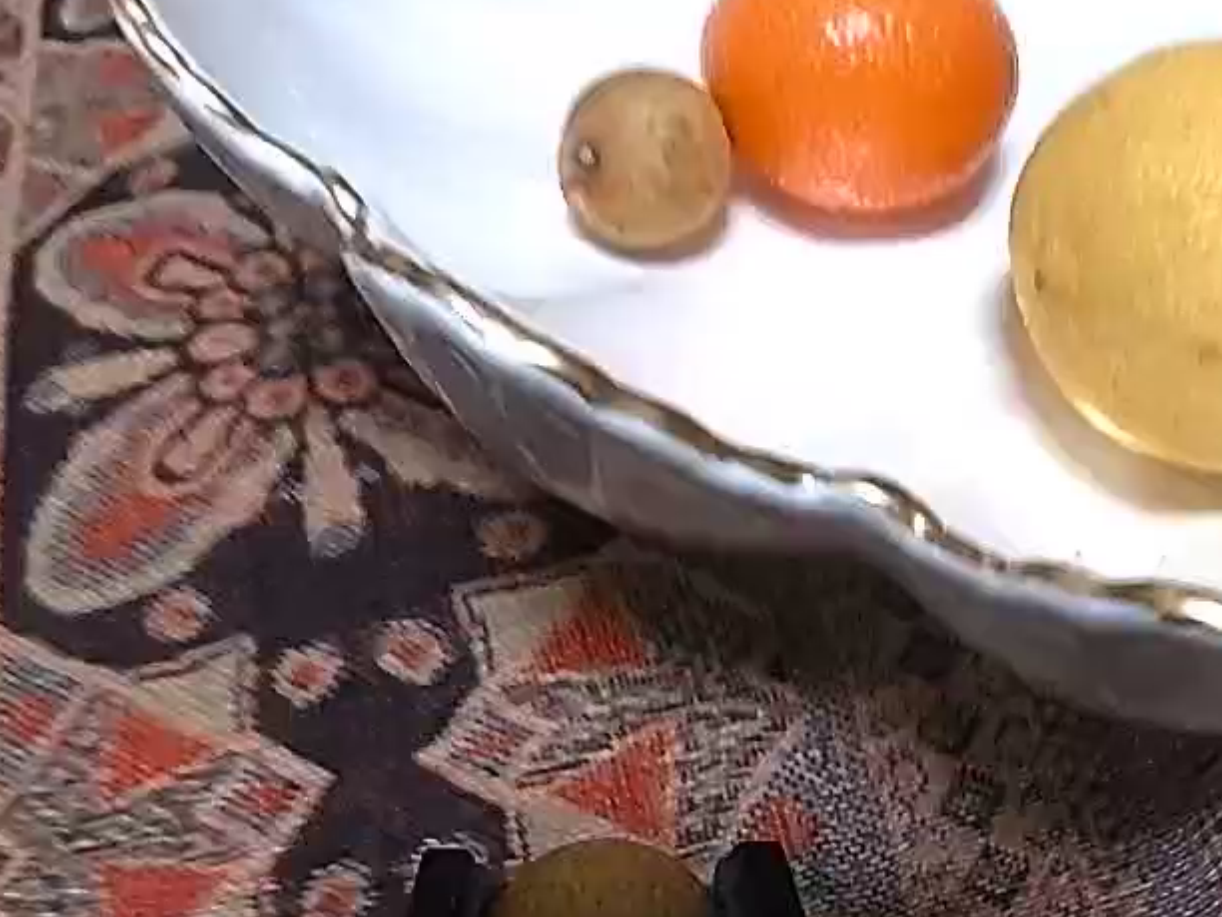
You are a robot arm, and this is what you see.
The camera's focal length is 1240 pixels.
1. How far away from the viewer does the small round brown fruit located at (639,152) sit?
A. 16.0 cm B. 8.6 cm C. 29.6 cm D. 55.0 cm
A
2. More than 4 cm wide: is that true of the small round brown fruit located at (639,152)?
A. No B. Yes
A
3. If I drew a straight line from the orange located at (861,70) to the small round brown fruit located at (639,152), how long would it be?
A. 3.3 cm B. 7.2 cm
A
